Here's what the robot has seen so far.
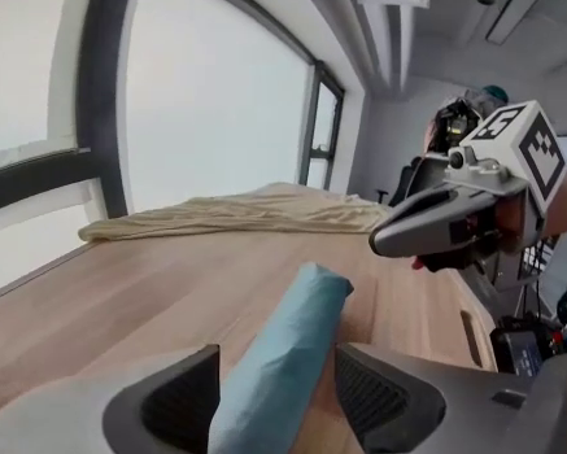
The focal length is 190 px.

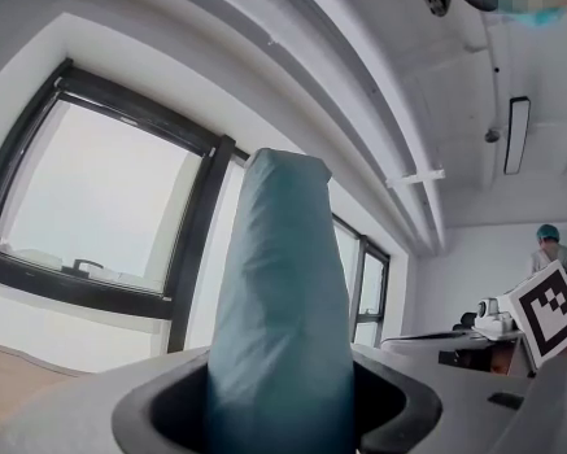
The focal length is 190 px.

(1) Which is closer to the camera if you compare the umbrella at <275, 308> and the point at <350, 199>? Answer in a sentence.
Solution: The nearer to the camera, of the umbrella at <275, 308> and the point at <350, 199>, is the umbrella at <275, 308>.
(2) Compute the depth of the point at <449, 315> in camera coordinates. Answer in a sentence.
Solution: The image puts the point at <449, 315> at a depth of 237.7 cm.
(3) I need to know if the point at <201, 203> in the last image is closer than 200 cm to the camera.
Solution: Yes.
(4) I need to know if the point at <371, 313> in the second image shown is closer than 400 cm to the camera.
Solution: Yes.
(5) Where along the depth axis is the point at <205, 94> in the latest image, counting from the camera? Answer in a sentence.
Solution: Looking through the camera, the point at <205, 94> in the latest image is about 74.5 cm away.
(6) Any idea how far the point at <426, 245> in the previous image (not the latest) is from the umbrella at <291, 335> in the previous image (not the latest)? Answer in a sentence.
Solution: Measured in 3D, the distance from the point at <426, 245> in the previous image (not the latest) to the umbrella at <291, 335> in the previous image (not the latest) is 12.8 cm.
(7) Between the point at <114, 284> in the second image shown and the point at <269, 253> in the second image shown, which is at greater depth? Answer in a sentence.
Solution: Between the point at <269, 253> in the second image shown and the point at <114, 284> in the second image shown, the one that lies farther from the camera is the point at <114, 284> in the second image shown.
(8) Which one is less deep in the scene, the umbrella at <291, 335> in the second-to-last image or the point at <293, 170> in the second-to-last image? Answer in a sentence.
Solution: Checking the umbrella at <291, 335> in the second-to-last image against the point at <293, 170> in the second-to-last image, the one with less depth is the umbrella at <291, 335> in the second-to-last image.
